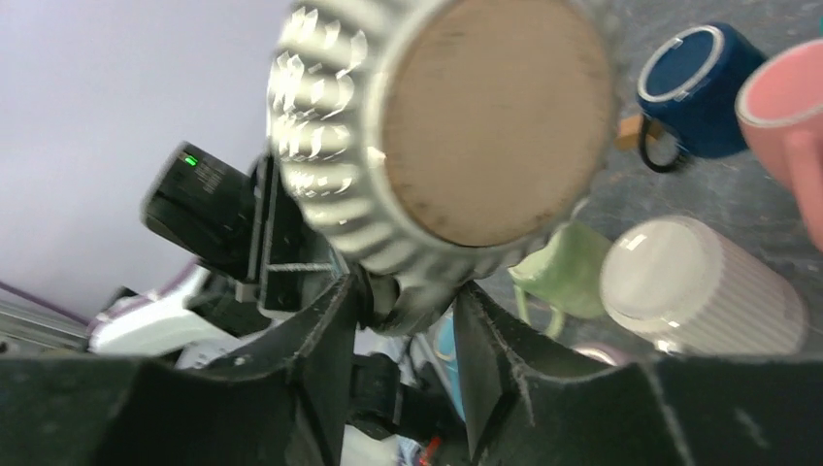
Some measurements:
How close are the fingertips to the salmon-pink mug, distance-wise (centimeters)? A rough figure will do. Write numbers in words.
twenty-five centimetres

